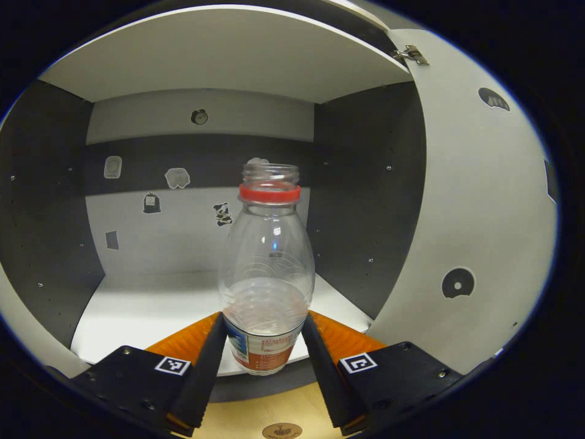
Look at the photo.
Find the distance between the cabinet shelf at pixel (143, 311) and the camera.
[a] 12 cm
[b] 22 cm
[b]
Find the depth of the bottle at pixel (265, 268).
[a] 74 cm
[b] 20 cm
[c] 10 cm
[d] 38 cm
[c]
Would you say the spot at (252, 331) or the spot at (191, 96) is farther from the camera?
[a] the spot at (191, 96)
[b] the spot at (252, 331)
[a]
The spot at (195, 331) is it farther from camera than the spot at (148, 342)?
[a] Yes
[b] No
[b]
